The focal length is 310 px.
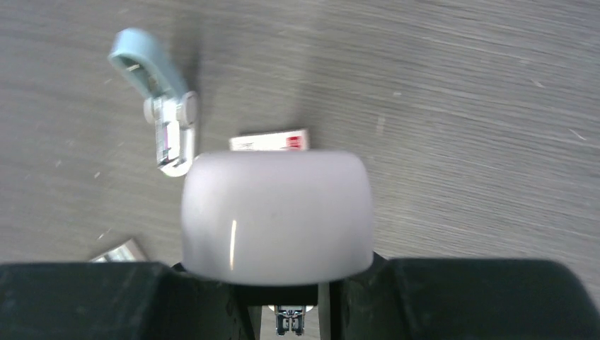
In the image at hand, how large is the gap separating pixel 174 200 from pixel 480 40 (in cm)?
25.8

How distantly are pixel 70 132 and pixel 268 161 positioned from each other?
244 millimetres

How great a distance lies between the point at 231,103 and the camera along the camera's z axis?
0.756 ft

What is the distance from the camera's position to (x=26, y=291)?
0.104 feet

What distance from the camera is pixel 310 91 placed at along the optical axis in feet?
0.73

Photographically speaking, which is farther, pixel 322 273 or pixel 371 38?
pixel 371 38

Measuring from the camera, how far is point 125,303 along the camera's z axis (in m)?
0.03

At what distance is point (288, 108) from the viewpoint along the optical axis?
0.23m

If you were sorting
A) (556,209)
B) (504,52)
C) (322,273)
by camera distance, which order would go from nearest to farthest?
(322,273) < (504,52) < (556,209)

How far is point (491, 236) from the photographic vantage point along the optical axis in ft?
0.79

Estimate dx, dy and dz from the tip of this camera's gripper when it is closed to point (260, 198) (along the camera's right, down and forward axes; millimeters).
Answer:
(-6, -12, -74)

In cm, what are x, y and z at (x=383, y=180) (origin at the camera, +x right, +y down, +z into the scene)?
(6.7, 0.5, 23.5)

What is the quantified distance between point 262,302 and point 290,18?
0.19 m

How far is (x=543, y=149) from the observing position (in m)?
0.22

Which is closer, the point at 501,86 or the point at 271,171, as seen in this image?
the point at 271,171

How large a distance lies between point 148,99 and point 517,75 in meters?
0.26

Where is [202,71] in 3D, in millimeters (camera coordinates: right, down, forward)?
(-70, -76, 227)

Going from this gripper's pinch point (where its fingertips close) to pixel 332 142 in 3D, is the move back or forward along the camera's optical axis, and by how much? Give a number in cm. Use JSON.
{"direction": "forward", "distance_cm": 8.2}

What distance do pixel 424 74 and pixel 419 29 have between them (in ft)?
0.10

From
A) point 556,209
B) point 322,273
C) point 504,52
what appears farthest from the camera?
point 556,209

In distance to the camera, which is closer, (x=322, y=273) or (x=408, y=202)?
(x=322, y=273)

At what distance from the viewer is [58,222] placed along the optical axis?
10.54 inches

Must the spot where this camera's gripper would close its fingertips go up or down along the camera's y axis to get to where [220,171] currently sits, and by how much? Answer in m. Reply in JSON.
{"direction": "up", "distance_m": 0.019}

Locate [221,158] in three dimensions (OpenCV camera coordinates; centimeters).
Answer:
(-2.0, -0.4, 8.3)

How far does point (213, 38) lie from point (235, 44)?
0.056 feet

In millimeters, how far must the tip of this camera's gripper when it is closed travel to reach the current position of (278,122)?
100

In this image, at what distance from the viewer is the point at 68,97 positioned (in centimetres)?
24.0
